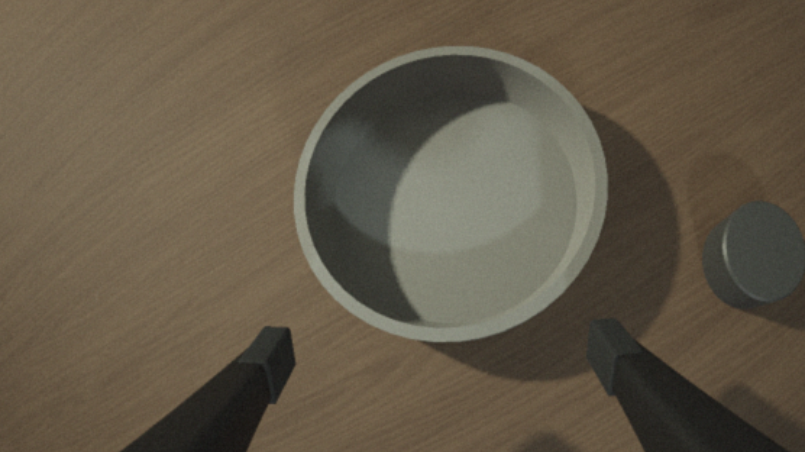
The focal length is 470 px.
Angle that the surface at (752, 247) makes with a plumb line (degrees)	90
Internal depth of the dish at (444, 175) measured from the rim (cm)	2.3
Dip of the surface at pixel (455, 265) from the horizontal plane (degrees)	0
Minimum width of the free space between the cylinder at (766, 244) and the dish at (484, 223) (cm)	4.7
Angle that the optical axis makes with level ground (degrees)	69
